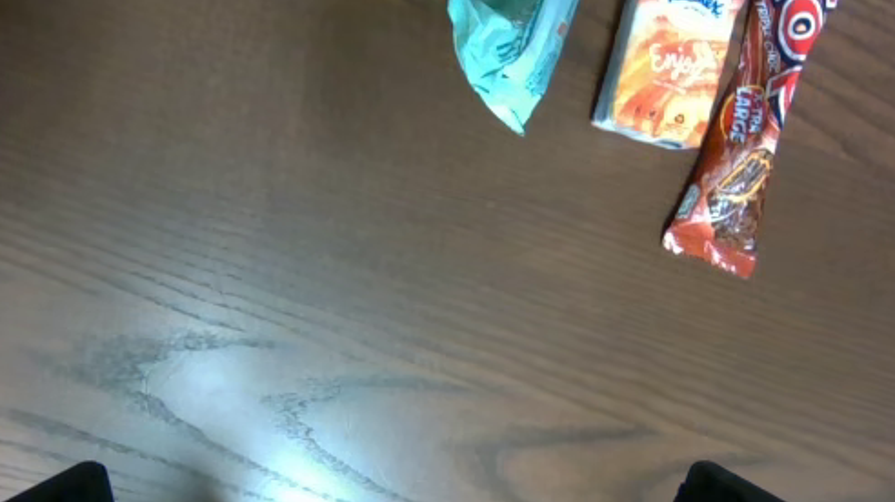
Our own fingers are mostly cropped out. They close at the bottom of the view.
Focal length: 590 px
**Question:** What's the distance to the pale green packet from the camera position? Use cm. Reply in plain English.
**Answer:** About 26.5 cm.

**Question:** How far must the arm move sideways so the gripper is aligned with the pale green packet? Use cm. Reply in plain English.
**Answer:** Something like 5.3 cm right.

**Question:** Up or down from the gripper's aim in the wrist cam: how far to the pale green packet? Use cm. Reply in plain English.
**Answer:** The pale green packet is 6.3 cm up.

